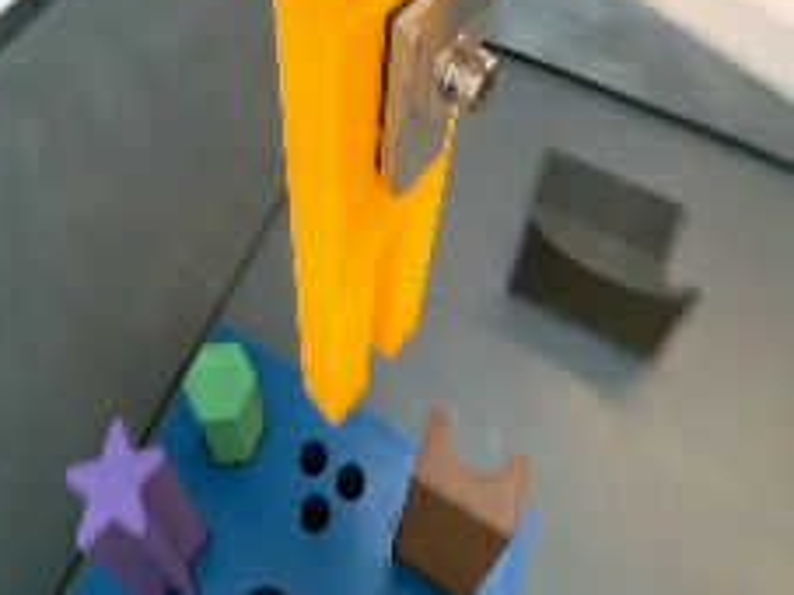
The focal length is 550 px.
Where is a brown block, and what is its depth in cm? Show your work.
Position in the image: (456, 523)
Endpoints: (410, 493), (514, 522)
Size in the image = √((514 − 410)² + (522 − 493)²) = 108 px
Actual size ≈ 4.7 cm
Distance from the camera = focal length × actual size / size in the image = 550 × 4.7 / 108 = 23.9 cm
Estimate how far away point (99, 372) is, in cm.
38.3
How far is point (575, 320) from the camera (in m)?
0.45
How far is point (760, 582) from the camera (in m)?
0.36
